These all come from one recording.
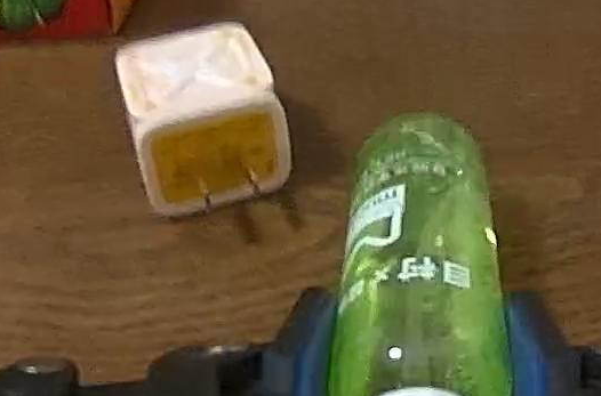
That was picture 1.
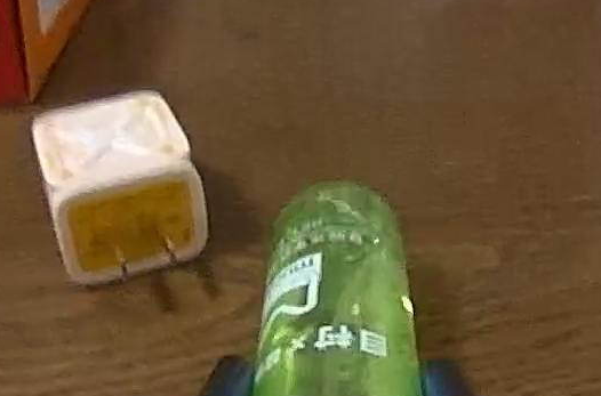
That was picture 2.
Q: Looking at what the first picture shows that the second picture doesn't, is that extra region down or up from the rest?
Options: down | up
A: down
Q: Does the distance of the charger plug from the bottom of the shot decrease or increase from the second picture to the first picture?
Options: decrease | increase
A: increase
